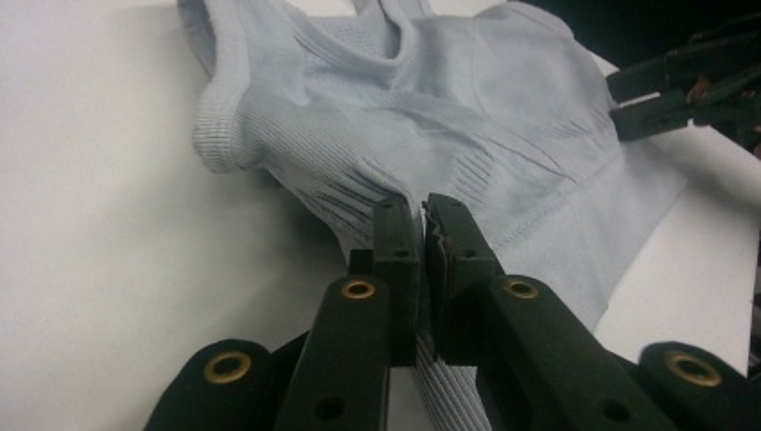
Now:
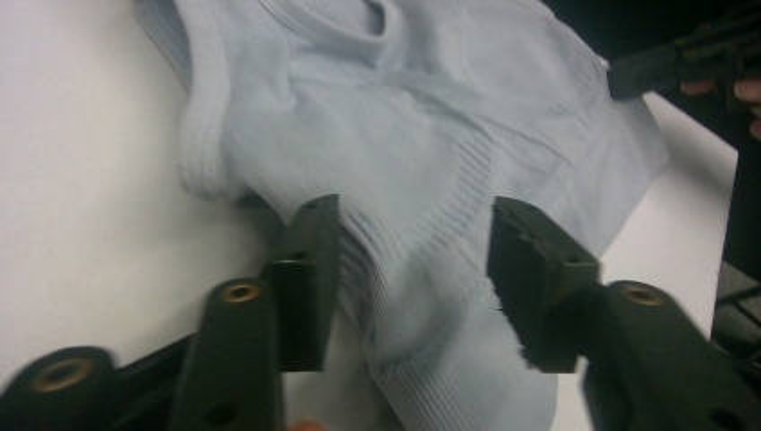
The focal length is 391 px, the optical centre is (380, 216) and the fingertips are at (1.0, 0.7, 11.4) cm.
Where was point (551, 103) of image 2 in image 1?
[564, 122]
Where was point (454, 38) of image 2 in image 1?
[466, 62]
